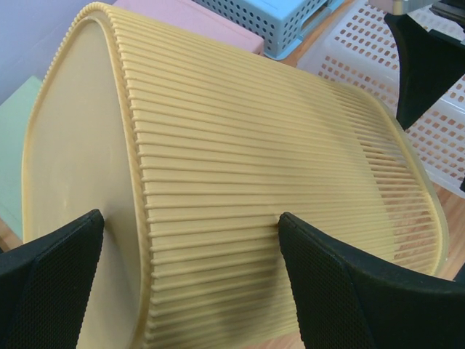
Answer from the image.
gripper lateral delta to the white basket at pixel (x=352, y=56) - right 21 cm
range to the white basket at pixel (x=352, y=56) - 42 cm
